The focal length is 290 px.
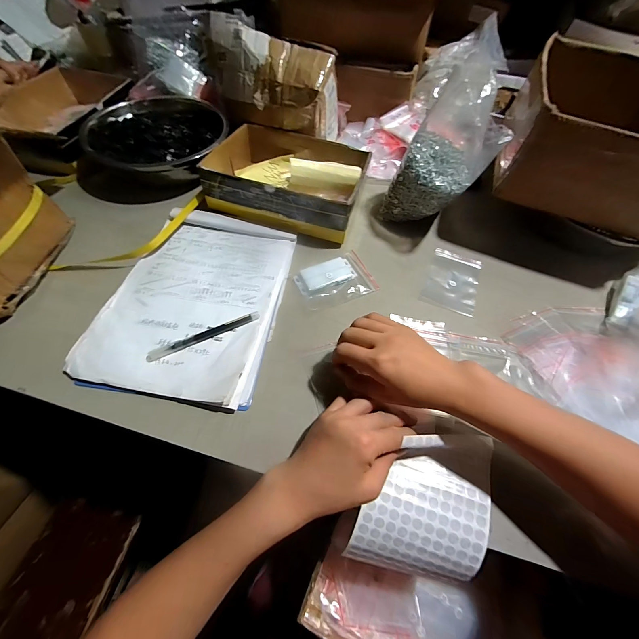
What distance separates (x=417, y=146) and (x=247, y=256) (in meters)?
0.311

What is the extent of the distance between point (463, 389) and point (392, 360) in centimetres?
7.5

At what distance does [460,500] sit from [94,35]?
3.721 feet

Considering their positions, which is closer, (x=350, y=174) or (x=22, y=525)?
(x=350, y=174)

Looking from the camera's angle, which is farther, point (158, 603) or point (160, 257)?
point (160, 257)

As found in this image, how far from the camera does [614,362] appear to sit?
370 millimetres

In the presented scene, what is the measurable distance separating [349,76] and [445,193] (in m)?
0.367

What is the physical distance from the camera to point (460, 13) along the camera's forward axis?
740 millimetres

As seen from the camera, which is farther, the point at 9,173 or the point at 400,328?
the point at 9,173

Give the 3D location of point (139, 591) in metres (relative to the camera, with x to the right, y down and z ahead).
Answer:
(-0.163, 0.246, 0.263)

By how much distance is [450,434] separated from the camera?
331 millimetres

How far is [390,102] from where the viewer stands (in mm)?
620

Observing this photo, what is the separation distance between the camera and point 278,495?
26.8 cm

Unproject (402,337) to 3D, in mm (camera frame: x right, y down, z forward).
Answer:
(85, 18, 298)

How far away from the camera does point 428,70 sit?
66.5 cm

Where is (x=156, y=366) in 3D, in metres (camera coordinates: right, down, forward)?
(-0.197, 0.056, 0.351)

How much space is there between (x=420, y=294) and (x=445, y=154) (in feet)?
0.715

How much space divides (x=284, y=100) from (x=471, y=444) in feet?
1.920

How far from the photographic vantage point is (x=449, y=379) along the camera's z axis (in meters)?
0.286

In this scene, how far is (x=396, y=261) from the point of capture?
0.469 meters

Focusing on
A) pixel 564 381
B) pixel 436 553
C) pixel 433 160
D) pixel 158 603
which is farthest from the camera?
pixel 433 160

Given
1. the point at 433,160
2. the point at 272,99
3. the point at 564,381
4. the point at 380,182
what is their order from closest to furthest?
the point at 564,381 < the point at 433,160 < the point at 272,99 < the point at 380,182

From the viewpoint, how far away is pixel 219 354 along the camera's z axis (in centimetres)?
36.5
